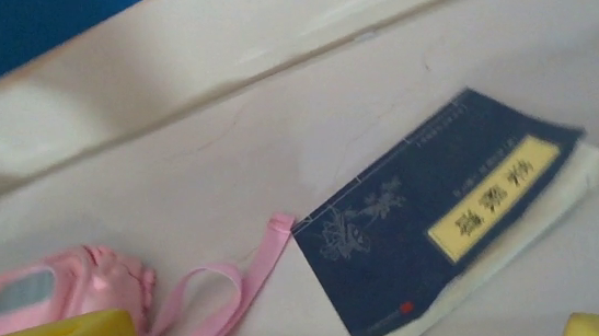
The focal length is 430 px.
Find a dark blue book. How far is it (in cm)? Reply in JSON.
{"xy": [444, 206], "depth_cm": 28.9}
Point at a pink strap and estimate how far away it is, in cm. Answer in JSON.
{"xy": [253, 281], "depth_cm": 33.9}
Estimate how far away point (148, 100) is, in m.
0.570
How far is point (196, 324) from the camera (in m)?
0.341
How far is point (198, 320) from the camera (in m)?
0.342
